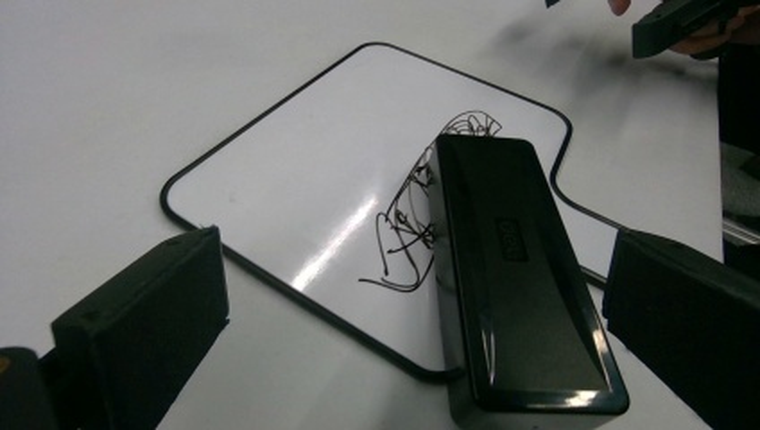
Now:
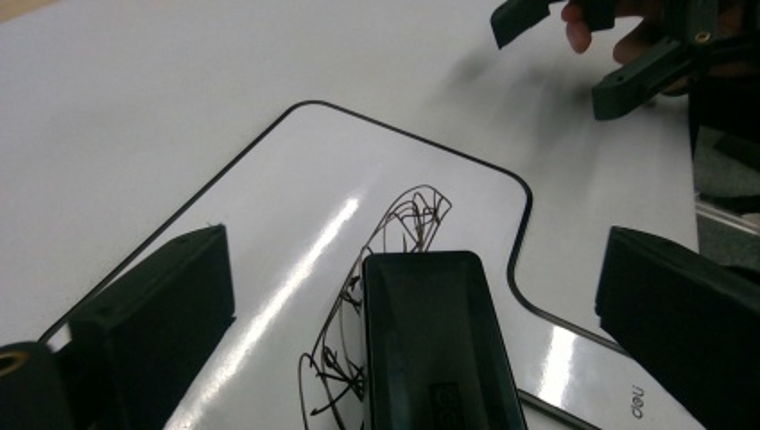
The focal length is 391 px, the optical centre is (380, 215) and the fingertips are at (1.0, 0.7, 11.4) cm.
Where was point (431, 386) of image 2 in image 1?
[495, 219]
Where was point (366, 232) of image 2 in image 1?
[429, 137]
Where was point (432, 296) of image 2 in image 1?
[495, 164]
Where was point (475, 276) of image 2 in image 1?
[529, 155]
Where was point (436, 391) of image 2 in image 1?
[499, 223]
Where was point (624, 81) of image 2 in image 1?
[662, 18]
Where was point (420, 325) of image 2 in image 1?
[485, 180]
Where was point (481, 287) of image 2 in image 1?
[534, 163]
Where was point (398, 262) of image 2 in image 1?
[467, 141]
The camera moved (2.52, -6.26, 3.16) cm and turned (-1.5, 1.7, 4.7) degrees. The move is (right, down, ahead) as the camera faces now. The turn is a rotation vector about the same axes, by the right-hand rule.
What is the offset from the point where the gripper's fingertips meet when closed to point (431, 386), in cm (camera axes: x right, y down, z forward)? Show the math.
Match in image 1: (495, 219)
Lens distortion: small
Corrected for the turn = (495, 219) rotated by (1.5, -1.7, -4.7) degrees = (482, 200)
Disparity in y = 200 - 386 = -186 px
Pixels from centre = 200 - 215 = -15 px
Depth = (focal length * move down - pixels from centre * move ahead) / disparity = (391 * (-6.26) - (-15) * 3.16) / (-186) = (-2447.66 - (-47.4)) / (-186) = -2400.26 / (-186) = 12.9 cm
Right of the camera = (x - centre x) * depth / focal length = (431 - 380) * 12.9 / 391 = 1.7 cm
Down from the camera = (y - centre y) * depth / focal length = (386 - 215) * 12.9 / 391 = 5.6 cm
From the fingertips = (right, down, depth) - fingertips = (1.7, 5.6, 12.9) - (1.0, 0.7, 11.4) = (0.7, 4.9, 1.5) cm
Between the fingers? no
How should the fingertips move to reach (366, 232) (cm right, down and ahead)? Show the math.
Match in image 1: (429, 137)
Lens distortion: small
Corrected for the turn = (429, 137) rotated by (1.5, -1.7, -4.7) degrees = (411, 123)
Disparity in y = 123 - 232 = -109 px
Pixels from centre = 123 - 215 = -92 px
Depth = (focal length * move down - pixels from centre * move ahead) / disparity = (391 * (-6.26) - (-92) * 3.16) / (-109) = (-2447.66 - (-290.72)) / (-109) = -2156.94 / (-109) = 19.8 cm
Right of the camera = (x - centre x) * depth / focal length = (366 - 380) * 19.8 / 391 = -0.7 cm
Down from the camera = (y - centre y) * depth / focal length = (232 - 215) * 19.8 / 391 = 0.9 cm
From the fingertips = (right, down, depth) - fingertips = (-0.7, 0.9, 19.8) - (1.0, 0.7, 11.4) = (-1.7, 0.2, 8.4) cm
Between the fingers? no
